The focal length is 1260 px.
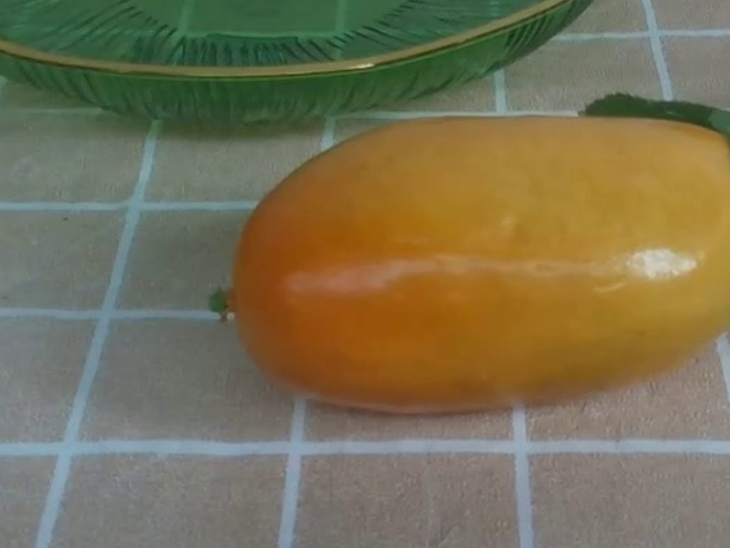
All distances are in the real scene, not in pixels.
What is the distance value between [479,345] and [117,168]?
0.142 m

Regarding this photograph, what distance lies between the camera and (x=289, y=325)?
9.78 inches

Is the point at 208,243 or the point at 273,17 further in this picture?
the point at 273,17

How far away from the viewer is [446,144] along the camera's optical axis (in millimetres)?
257

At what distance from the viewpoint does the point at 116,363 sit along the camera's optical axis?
0.294 m

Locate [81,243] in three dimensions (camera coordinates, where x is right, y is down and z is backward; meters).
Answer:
(-0.072, -0.008, -0.325)

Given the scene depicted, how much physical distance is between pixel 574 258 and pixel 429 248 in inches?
1.10

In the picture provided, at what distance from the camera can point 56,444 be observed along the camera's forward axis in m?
0.279

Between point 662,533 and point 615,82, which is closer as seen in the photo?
point 662,533

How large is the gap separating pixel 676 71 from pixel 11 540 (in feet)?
0.731

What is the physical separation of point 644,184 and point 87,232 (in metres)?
0.148

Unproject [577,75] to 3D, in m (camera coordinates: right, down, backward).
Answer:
(0.062, -0.058, -0.366)

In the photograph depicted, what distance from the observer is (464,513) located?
10.14 inches

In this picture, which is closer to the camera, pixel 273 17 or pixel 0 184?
pixel 0 184

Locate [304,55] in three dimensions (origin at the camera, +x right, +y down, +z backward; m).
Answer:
(-0.018, -0.065, -0.377)

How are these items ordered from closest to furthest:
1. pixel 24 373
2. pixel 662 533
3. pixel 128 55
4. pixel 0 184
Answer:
pixel 662 533, pixel 24 373, pixel 0 184, pixel 128 55

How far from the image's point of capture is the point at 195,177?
0.341m

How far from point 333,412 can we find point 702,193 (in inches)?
3.64

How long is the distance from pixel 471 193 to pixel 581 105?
121mm

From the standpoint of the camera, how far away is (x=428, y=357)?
24.6cm

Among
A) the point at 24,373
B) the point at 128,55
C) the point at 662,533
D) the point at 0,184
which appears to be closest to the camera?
the point at 662,533

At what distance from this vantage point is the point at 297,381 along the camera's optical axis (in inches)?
10.09

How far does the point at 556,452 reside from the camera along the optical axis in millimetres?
267
